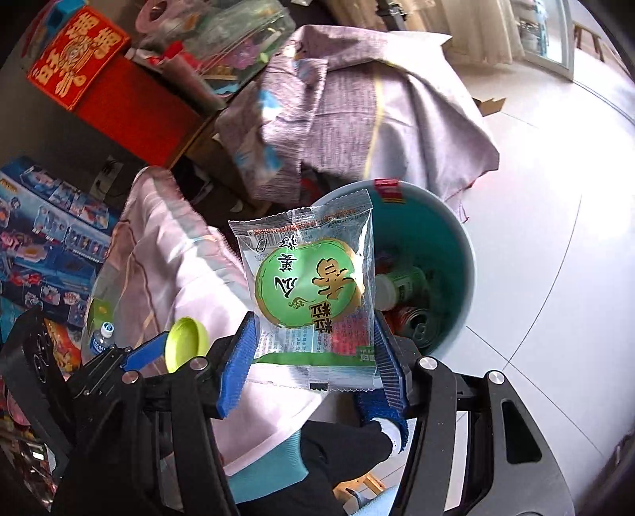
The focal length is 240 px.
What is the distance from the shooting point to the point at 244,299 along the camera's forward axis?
0.271 m

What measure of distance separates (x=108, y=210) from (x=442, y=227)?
3.057 ft

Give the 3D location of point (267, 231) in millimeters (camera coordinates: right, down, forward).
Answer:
(-25, -13, 128)

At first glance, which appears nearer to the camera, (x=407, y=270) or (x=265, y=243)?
(x=265, y=243)

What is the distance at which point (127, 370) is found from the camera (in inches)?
5.88

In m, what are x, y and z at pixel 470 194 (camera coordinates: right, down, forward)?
(0.483, -0.189, 0.622)

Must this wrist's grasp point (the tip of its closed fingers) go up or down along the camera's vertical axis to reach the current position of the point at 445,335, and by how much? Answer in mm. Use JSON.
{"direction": "down", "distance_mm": 37}

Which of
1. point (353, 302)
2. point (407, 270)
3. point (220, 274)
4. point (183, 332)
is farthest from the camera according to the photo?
point (407, 270)

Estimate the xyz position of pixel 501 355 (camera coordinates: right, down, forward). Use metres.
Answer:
(0.465, 0.246, 0.434)

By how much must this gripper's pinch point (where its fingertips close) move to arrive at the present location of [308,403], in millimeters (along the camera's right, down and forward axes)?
(-6, 99, 65)

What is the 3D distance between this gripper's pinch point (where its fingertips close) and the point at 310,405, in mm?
119

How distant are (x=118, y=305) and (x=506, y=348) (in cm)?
97.4

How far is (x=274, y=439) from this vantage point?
0.159m

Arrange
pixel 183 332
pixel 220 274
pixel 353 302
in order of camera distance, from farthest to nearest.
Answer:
pixel 220 274
pixel 183 332
pixel 353 302

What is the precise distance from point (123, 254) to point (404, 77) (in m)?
0.763

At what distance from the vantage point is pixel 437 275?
359 millimetres

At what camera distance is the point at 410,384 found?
0.066m

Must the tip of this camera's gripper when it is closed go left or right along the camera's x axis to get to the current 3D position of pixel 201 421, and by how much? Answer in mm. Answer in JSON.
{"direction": "left", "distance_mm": 31}

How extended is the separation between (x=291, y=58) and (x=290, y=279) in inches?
15.29

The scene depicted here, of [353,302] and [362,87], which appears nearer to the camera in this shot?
[353,302]

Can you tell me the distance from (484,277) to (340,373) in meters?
0.607

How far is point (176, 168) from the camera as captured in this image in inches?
22.26

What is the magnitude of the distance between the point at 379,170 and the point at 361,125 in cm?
8.9

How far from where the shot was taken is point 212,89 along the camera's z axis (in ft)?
1.435

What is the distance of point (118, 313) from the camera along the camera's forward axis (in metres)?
0.437

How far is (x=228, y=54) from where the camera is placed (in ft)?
1.368
